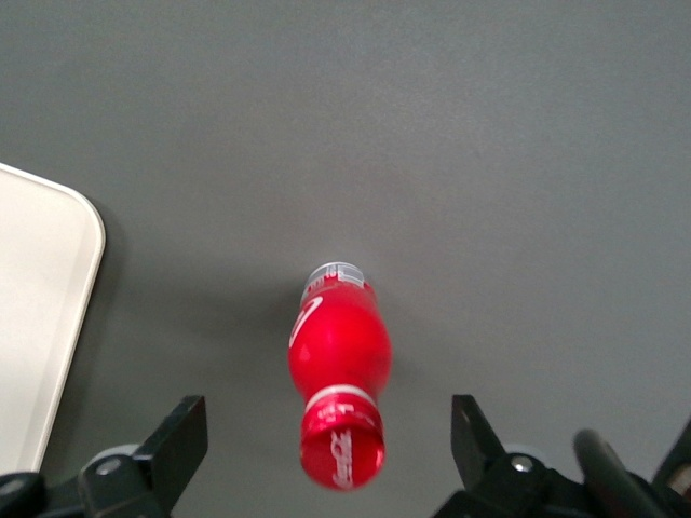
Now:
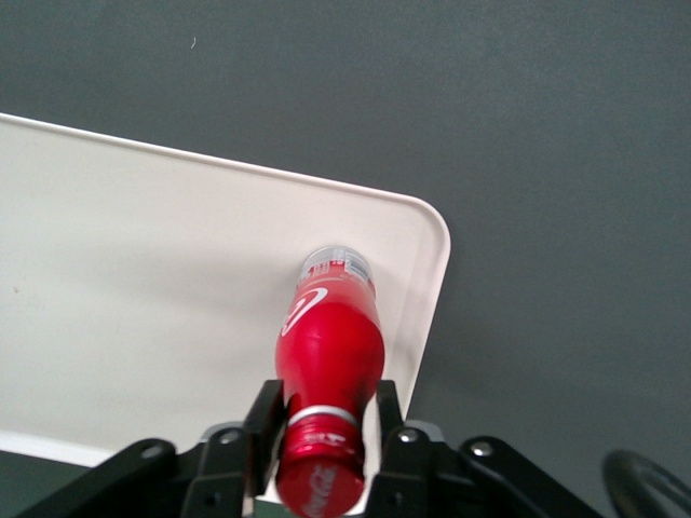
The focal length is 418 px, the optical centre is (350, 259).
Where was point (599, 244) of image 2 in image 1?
[251, 261]
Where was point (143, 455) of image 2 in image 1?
on the gripper
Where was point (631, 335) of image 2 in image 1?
[283, 354]
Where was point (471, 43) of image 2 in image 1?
[129, 48]
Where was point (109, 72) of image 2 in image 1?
out of view
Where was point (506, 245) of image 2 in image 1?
[160, 248]
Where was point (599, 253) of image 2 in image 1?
[252, 269]
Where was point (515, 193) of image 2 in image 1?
[169, 199]
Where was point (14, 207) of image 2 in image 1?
out of view
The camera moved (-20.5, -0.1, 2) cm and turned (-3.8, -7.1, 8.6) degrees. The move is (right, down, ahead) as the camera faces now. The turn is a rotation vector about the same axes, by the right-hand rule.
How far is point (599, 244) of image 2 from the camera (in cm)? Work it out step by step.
Match in image 1: (251, 261)
Lens distortion: small
With the camera's turn undone = (251, 261) rotated by (3.8, 7.1, -8.6) degrees = (304, 244)
Shift in x = 304 - 599 = -295 px
Pixels from centre = 304 - 350 = -46 px
Depth = (focal length · move right - pixels from centre · move ahead) / shift = (418 · (-20.5) - (-46) · 2) / (-295) = (-8569 - (-92)) / (-295) = -8477 / (-295) = 28.7 cm
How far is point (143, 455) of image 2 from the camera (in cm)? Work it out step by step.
Match in image 1: it moves with the camera, so can't triangulate
Depth ≈ 10.2 cm
